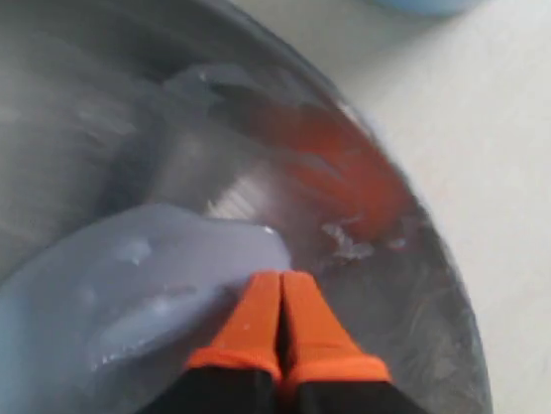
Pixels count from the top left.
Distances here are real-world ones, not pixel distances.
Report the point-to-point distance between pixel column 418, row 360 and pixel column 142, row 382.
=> Approximately 3 in
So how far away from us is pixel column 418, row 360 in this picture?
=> Approximately 6 in
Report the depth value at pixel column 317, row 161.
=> Approximately 5 in
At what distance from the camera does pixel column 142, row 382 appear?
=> Approximately 5 in
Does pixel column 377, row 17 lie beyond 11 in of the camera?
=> No
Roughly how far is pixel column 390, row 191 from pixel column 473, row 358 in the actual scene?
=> Approximately 2 in
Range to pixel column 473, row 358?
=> Approximately 6 in
